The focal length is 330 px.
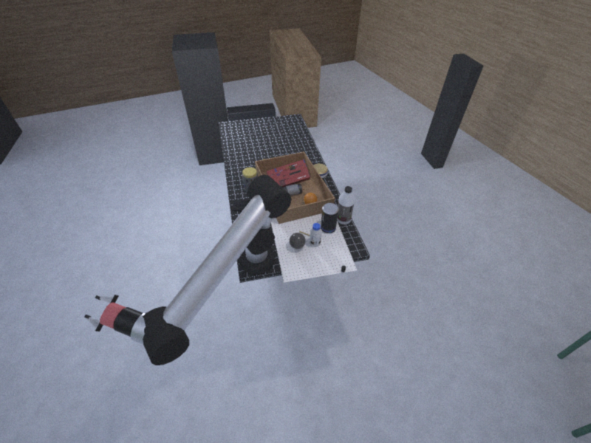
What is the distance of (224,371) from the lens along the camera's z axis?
170.2 cm

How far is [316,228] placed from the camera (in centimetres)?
128.8

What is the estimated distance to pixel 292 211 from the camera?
142.1cm

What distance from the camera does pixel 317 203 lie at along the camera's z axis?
1.44 meters

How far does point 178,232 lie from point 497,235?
228.4 centimetres

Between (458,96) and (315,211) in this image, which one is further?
(458,96)

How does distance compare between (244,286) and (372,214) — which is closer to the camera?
(244,286)

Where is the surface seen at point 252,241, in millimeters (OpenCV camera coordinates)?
(-146, 69, 1124)

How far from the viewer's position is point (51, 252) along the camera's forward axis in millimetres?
2237

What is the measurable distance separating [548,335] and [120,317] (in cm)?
214.9

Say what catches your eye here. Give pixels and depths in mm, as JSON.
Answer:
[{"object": "ball", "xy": [297, 241], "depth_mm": 1301}, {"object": "bottle", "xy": [294, 189], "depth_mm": 1540}, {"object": "can", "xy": [329, 218], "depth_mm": 1338}]

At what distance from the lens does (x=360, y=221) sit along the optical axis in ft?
8.10

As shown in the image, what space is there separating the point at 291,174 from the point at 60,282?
5.411ft

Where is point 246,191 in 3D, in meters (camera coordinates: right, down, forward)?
(-0.234, -0.142, 1.583)

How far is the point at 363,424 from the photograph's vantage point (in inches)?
60.67

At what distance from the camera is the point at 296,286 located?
206.3 cm

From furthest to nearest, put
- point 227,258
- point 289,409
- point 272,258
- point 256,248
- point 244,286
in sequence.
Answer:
point 244,286, point 289,409, point 272,258, point 256,248, point 227,258

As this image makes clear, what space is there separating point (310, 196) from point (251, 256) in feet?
1.36
